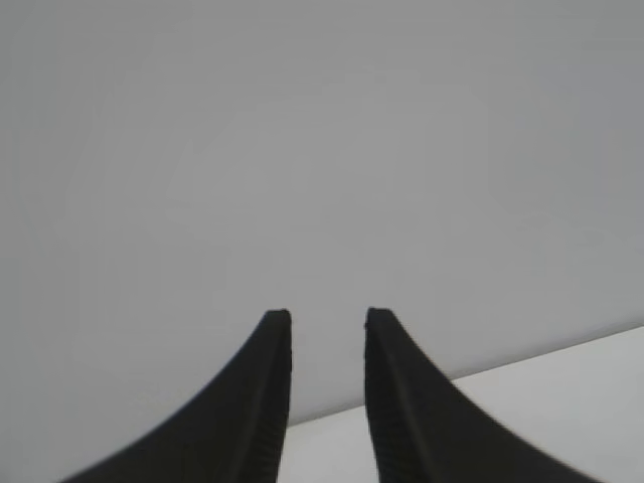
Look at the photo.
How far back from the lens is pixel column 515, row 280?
around 0.510 m
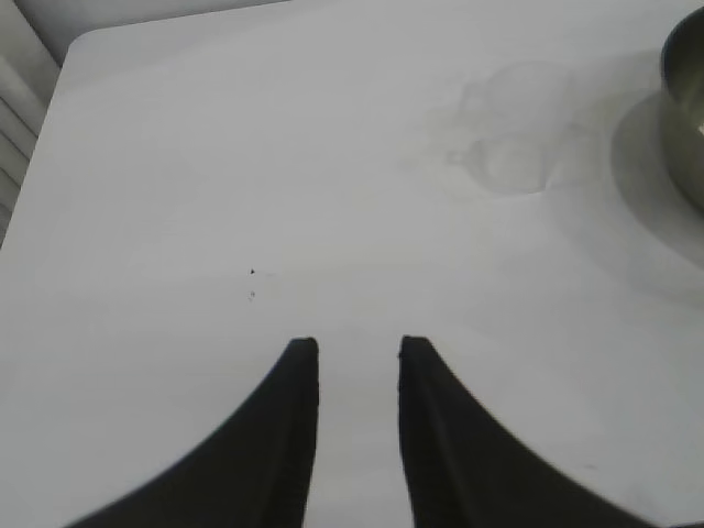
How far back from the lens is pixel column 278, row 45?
around 0.580 m
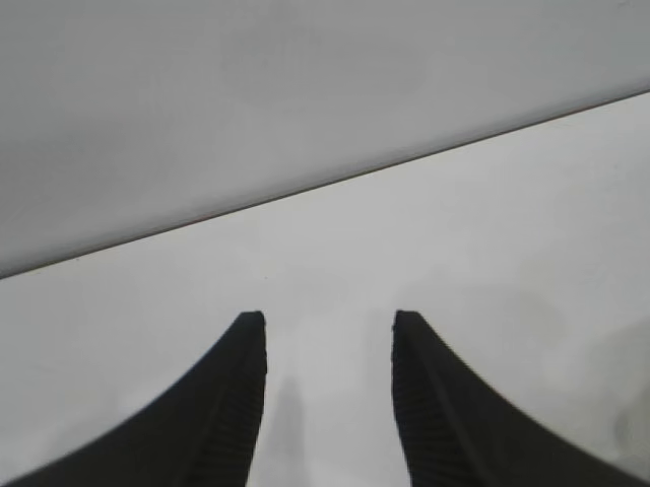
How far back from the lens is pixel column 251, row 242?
around 0.306 m
